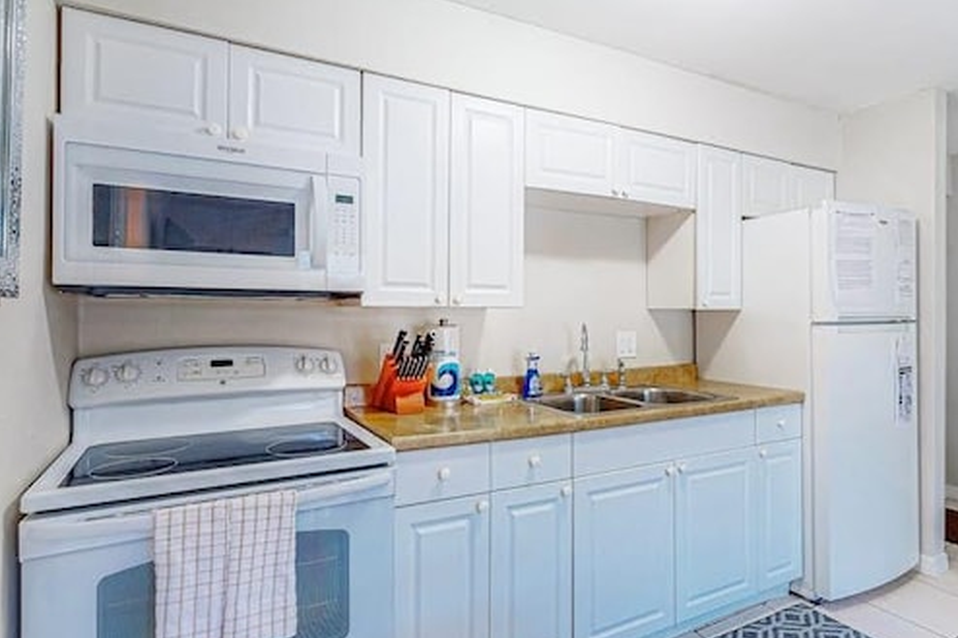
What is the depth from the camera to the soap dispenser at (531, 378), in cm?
239.8
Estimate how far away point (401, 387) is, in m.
2.01
